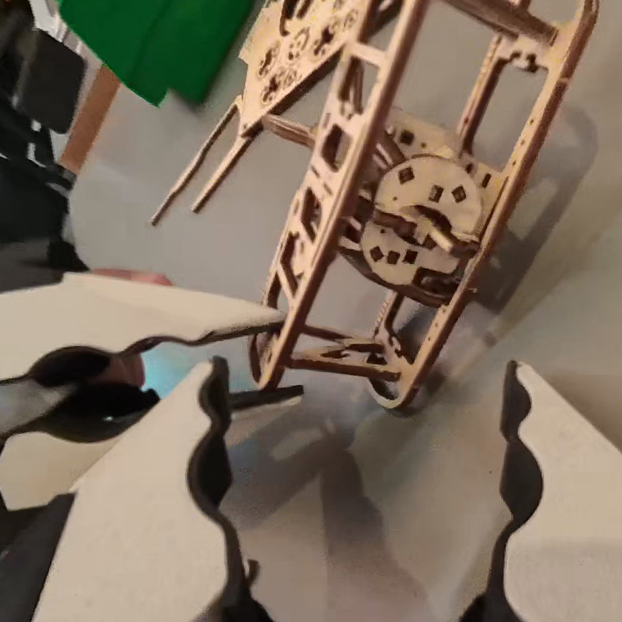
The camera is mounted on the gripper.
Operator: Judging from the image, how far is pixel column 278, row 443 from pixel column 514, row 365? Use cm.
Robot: 13.6 centimetres
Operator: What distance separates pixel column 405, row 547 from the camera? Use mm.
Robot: 162 millimetres
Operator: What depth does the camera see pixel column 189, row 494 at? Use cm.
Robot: 8.8 centimetres
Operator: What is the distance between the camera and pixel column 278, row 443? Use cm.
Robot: 23.6 centimetres
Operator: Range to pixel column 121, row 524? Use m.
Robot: 0.082 metres
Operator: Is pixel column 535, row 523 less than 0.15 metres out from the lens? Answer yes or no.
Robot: Yes
